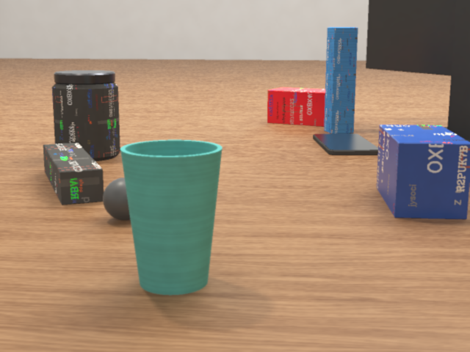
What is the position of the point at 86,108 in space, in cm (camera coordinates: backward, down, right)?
(-88.2, -8.9, -19.7)

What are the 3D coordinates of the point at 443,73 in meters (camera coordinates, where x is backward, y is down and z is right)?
(-1.119, -0.172, 0.350)

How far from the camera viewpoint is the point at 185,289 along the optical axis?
1.467 ft

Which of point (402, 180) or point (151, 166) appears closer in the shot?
point (151, 166)

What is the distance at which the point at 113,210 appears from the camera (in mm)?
606

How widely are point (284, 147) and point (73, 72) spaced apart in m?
0.332

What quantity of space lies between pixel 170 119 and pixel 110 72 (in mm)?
440

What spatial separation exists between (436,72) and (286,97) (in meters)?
0.280

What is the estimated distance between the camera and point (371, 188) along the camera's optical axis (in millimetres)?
756

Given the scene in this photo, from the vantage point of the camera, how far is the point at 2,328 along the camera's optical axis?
395 millimetres

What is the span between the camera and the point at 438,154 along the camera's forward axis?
618 millimetres

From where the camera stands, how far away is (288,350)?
36.9 cm

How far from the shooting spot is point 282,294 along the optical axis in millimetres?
448

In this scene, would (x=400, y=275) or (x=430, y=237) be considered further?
(x=430, y=237)

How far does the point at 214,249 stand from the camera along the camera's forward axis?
54.0cm

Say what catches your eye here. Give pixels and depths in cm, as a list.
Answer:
- box [73,174]: 67.4 cm

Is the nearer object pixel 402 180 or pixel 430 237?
pixel 430 237

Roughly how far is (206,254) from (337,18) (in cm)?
397.0
